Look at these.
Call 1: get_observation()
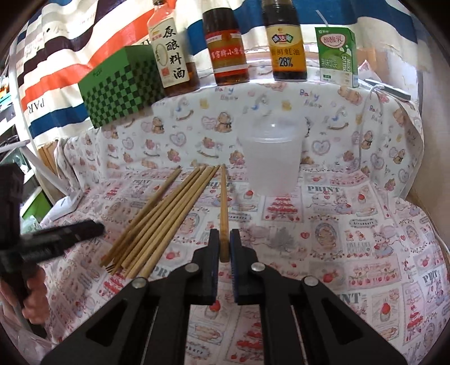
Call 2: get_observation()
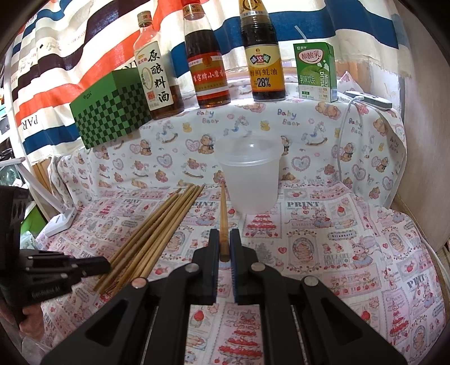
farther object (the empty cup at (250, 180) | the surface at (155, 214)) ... The surface at (155, 214).
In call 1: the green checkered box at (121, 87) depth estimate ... 0.231 m.
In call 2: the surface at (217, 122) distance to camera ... 0.270 m.
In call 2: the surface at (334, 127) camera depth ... 0.232 m.
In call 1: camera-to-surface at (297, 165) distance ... 0.215 m.
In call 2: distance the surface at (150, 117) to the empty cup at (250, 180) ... 0.265 m.
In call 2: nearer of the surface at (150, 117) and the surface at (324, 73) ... The surface at (324, 73).
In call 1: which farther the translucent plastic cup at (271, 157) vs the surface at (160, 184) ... The surface at (160, 184).
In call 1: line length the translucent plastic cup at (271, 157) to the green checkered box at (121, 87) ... 0.287 m.
